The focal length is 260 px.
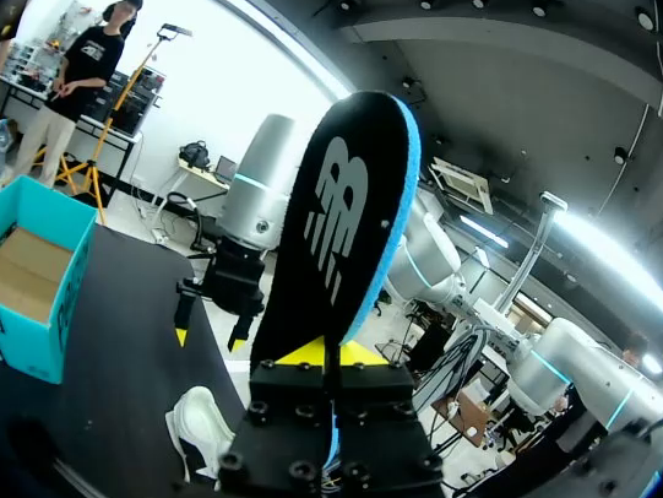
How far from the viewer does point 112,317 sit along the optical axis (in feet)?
1.370

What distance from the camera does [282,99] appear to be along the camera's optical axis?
297.9cm

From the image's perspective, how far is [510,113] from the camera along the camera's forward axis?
245.3 centimetres

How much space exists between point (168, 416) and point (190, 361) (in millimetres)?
177

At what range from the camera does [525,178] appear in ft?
11.236

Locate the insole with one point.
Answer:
(342,228)

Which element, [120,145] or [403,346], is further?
[120,145]

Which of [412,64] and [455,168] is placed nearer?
[412,64]

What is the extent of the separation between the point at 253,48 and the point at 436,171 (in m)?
3.502

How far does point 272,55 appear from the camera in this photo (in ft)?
8.371

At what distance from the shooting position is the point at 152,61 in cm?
172.8

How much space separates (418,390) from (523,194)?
4802 mm

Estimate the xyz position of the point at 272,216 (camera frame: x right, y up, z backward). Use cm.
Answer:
(-7.5, 4.2, -32.4)

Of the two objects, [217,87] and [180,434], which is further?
[217,87]

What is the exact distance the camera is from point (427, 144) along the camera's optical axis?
15.822 ft

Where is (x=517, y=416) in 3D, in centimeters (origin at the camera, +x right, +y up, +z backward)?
(250.1, -225.3, -222.0)

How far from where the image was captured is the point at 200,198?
10.136 feet

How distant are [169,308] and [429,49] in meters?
3.715
